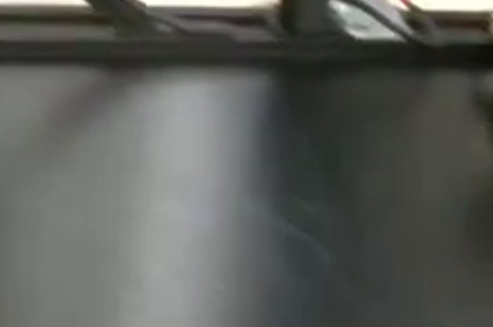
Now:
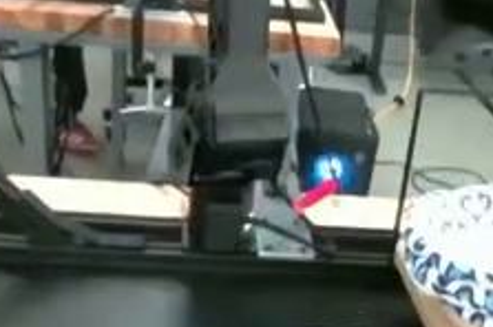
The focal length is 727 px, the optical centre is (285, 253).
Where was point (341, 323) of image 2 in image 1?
[444, 104]
